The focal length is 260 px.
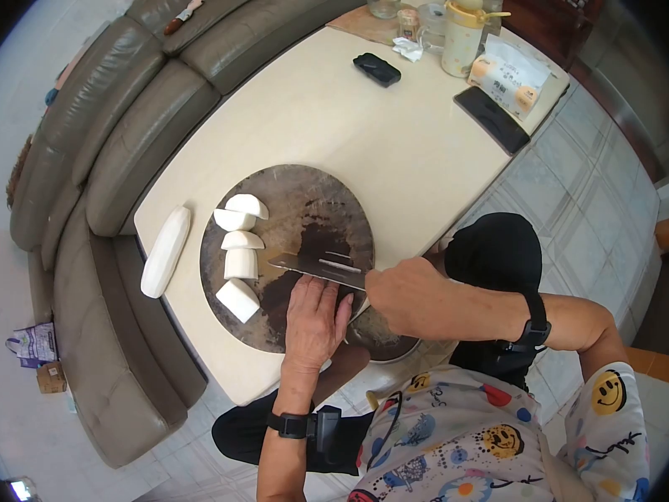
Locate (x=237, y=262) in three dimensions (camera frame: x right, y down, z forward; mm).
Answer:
(-153, 18, 388)

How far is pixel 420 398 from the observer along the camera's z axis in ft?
1.128

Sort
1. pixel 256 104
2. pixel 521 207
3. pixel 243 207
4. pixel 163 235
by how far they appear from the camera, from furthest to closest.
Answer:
pixel 521 207
pixel 256 104
pixel 163 235
pixel 243 207

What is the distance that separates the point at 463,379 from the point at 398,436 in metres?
0.135

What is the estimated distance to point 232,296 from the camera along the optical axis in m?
0.363

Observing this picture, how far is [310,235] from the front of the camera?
39.4 centimetres

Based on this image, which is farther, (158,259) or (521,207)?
(521,207)

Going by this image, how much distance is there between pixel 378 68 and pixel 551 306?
0.508 meters

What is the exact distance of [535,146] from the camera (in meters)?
0.775

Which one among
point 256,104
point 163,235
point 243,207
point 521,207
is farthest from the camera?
point 521,207

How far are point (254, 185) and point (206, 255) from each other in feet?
0.513

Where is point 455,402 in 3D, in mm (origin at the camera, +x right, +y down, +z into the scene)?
(180, 220, 299)

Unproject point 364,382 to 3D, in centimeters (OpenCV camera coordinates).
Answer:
(10.9, 45.8, 81.5)

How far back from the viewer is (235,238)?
0.367m

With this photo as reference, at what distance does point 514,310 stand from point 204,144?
2.196ft

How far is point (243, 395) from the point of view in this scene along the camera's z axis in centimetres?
42.2

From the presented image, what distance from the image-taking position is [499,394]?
0.929 ft

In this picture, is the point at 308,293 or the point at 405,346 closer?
the point at 308,293

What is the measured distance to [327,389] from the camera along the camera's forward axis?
0.575m

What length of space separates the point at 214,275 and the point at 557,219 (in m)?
1.145

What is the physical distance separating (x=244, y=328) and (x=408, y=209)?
1.094ft

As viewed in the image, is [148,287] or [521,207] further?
[521,207]

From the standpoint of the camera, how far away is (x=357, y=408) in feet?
2.657
